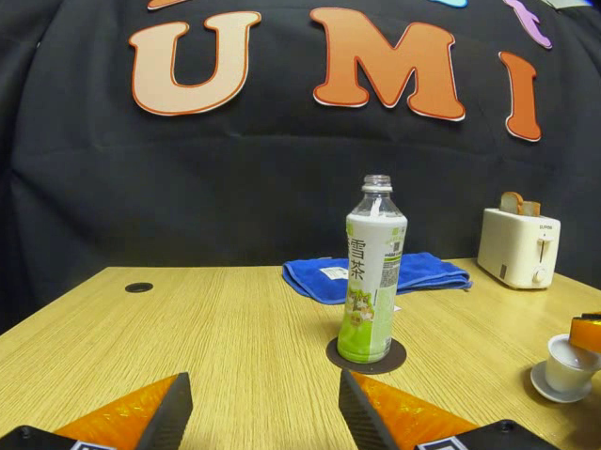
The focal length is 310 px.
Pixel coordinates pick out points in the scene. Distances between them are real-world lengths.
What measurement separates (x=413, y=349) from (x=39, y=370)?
484 millimetres

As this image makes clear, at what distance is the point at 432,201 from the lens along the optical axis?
28.89 inches

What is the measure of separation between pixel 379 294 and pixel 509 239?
47.5 centimetres

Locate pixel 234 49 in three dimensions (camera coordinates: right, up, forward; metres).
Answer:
(-0.138, 0.485, 0.596)

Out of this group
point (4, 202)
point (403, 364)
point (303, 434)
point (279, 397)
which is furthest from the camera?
point (4, 202)

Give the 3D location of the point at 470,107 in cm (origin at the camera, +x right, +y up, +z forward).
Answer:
(47.2, 36.8, 66.9)

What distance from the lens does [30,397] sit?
0.533ft

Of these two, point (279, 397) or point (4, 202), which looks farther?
point (4, 202)

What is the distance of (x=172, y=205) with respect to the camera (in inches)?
26.37

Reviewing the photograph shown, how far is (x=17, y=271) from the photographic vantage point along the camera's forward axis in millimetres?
603

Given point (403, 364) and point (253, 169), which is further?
point (253, 169)

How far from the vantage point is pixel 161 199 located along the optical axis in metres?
0.663

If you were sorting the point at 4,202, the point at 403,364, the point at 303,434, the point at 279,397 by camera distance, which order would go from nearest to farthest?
the point at 303,434
the point at 279,397
the point at 403,364
the point at 4,202

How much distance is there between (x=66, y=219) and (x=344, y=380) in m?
0.838

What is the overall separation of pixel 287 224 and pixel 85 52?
81.0 centimetres

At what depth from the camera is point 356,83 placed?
2.079 ft

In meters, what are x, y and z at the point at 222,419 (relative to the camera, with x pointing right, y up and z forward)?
(-0.065, -0.200, 0.212)

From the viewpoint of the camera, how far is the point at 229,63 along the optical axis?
605 millimetres

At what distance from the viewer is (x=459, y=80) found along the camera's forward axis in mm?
644

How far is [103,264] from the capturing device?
0.684m

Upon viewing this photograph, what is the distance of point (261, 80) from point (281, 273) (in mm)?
509

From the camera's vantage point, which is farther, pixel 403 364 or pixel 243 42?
pixel 243 42

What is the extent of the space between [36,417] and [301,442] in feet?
0.845
